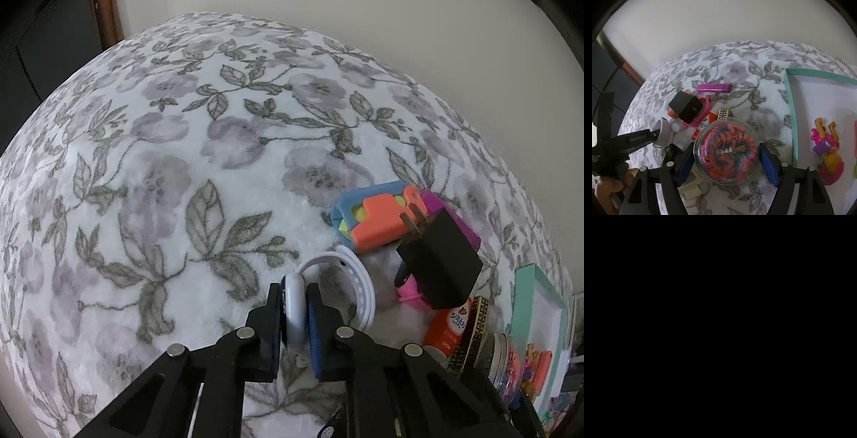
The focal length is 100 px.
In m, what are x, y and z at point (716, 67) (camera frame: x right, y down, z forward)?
(-0.024, -0.122, 0.233)

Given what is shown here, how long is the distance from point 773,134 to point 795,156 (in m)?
0.048

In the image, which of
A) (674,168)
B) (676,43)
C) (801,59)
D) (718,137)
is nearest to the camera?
(674,168)

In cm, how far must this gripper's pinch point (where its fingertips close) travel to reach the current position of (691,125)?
7.7

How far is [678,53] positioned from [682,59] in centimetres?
14.1

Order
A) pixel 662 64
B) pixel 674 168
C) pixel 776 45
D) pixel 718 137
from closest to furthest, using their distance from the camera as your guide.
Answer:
1. pixel 674 168
2. pixel 718 137
3. pixel 776 45
4. pixel 662 64

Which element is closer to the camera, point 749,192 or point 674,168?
point 674,168

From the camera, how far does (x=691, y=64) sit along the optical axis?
0.313 meters

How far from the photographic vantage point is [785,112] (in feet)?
0.436

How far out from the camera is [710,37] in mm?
329

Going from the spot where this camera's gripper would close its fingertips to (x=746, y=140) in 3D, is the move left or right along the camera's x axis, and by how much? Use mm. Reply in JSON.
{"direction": "right", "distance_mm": 19}

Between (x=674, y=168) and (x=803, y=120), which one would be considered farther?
(x=803, y=120)

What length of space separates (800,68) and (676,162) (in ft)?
0.684

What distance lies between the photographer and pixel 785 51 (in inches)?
7.61

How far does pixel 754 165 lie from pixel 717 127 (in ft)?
0.184

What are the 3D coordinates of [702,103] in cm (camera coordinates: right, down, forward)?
(-4.1, -2.2, 16.7)

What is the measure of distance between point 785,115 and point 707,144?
11.4 centimetres

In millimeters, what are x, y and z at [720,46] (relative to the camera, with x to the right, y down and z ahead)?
(-23, -258, 311)

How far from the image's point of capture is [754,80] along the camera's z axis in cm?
18.0

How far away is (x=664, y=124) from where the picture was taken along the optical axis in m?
0.174

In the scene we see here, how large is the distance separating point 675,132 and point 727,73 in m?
0.169

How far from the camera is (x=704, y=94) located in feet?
0.682

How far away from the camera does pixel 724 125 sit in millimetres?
103

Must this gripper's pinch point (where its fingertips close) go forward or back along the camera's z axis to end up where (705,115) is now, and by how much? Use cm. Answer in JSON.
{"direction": "forward", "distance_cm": 4.0}

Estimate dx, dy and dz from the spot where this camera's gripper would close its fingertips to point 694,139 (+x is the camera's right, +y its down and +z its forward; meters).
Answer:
(-0.047, -0.003, 0.012)

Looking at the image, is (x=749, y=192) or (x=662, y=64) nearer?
(x=749, y=192)

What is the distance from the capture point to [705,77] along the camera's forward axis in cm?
23.6
